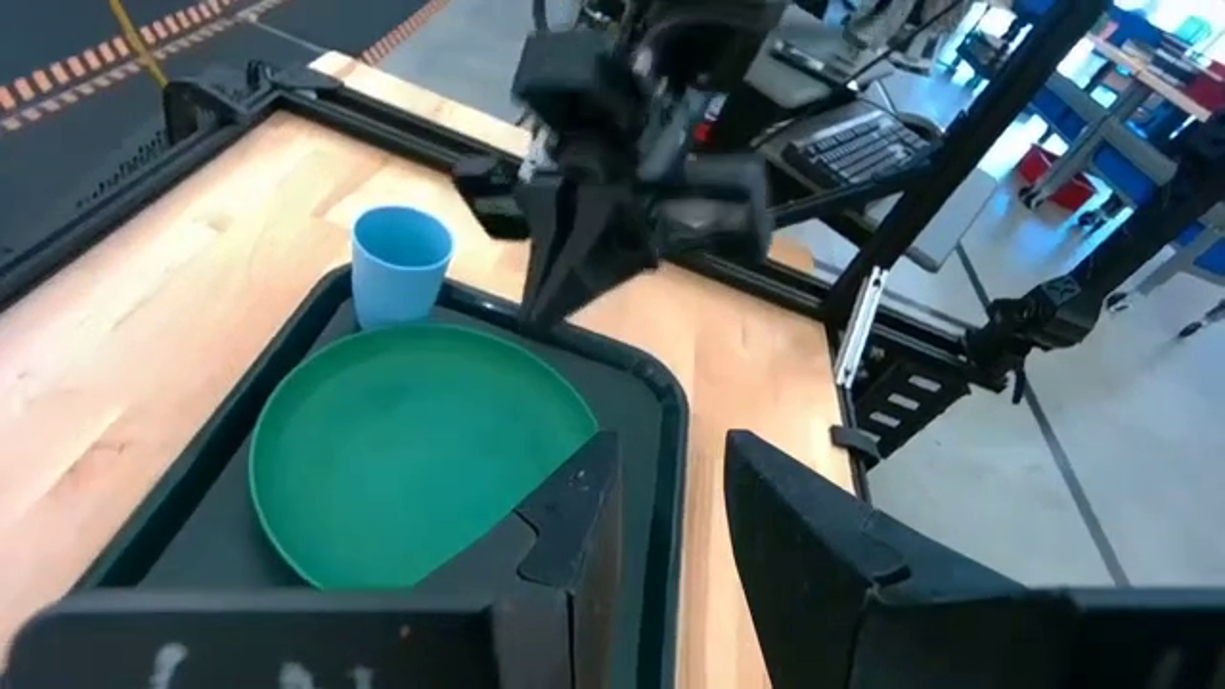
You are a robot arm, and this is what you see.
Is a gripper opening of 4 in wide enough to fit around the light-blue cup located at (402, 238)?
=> yep
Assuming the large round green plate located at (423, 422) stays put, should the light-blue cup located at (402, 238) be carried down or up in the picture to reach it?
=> down
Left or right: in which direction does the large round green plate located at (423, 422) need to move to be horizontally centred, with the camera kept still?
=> right
